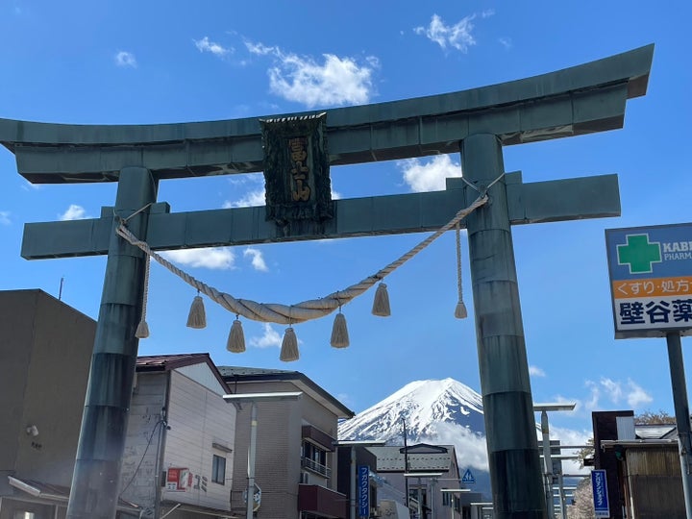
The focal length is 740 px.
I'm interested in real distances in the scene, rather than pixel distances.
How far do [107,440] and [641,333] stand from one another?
324 inches

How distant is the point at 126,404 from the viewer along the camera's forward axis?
11234 mm

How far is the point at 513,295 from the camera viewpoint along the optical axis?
407 inches

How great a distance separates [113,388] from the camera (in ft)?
36.4

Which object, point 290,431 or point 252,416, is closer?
point 252,416

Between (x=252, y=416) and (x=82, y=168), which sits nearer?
(x=82, y=168)

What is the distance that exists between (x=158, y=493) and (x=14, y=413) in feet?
24.3

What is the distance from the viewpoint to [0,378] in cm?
1828

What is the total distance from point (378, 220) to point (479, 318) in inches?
85.2

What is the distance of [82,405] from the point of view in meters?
20.8

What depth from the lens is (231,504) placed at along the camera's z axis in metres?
32.2

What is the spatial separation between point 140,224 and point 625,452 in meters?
18.6

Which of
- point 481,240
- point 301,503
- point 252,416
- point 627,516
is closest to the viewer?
point 481,240

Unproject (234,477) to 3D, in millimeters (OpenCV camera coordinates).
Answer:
(-5252, 10211, 34875)

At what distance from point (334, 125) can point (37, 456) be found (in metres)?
12.3

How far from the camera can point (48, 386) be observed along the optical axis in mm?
19234

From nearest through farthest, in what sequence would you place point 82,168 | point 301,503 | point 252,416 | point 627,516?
point 82,168 < point 252,416 < point 627,516 < point 301,503

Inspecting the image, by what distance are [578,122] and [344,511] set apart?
34.4 metres

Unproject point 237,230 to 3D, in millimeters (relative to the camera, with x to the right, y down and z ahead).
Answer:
(-1711, -464, 11766)

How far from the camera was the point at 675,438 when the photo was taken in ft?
75.3

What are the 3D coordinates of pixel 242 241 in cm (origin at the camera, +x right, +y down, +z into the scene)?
(-163, -28, 1172)

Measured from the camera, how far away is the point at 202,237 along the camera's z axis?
11852 mm
